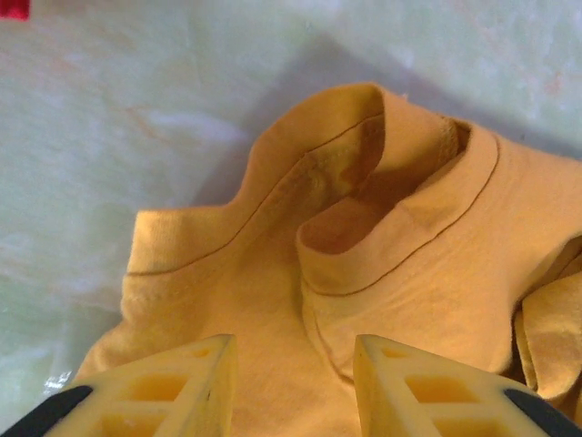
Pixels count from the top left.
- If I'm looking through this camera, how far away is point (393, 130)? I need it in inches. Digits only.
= 4.2
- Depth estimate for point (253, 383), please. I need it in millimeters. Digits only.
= 119
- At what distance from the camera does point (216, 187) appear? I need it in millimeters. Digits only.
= 111
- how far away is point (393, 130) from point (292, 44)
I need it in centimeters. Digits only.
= 4.4
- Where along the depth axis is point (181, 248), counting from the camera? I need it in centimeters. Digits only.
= 9.6
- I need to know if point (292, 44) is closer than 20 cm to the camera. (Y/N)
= Y
